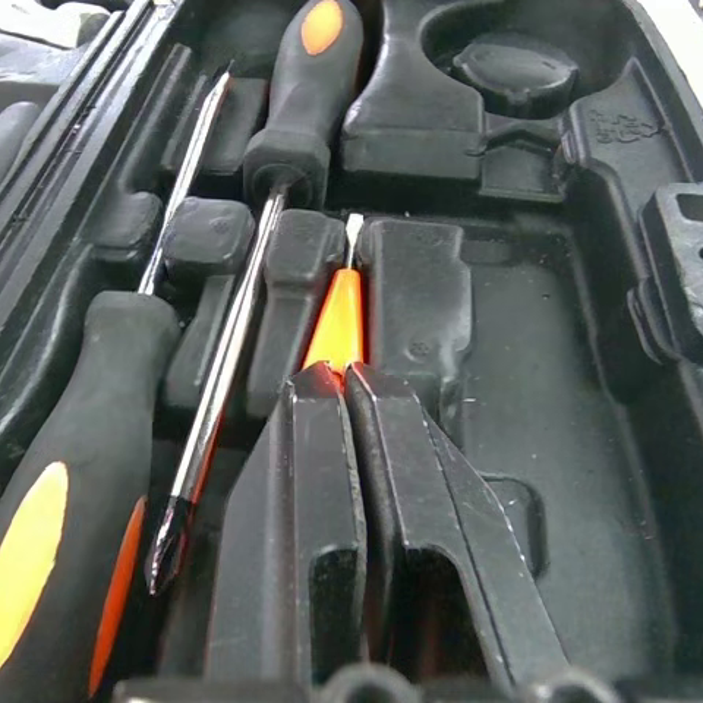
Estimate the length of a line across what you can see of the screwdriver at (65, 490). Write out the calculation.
Physical size ~ 2.1 cm
Opposite edges: (15, 474), (142, 514)
Apparent size = sqrt((142 - 15)**2 + (514 - 474)**2) = 133 px
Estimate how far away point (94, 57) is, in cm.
15.5
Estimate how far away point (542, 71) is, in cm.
16.2
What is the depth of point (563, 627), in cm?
9.1
